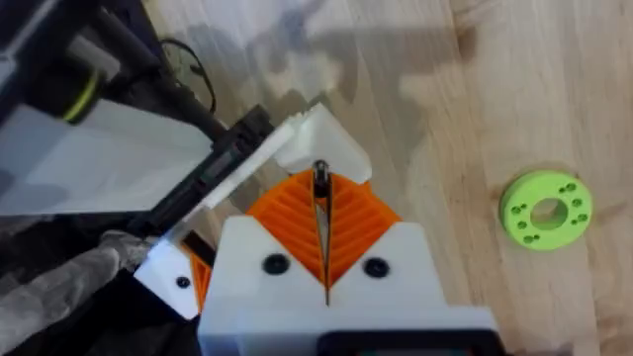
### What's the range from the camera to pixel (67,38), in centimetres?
9.0 cm

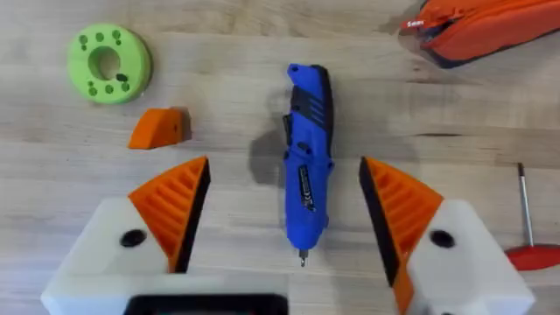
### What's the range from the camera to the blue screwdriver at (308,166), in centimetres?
33.8 cm

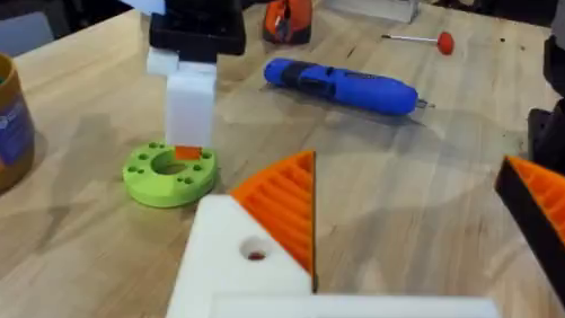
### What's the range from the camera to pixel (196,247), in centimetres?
13.4 cm

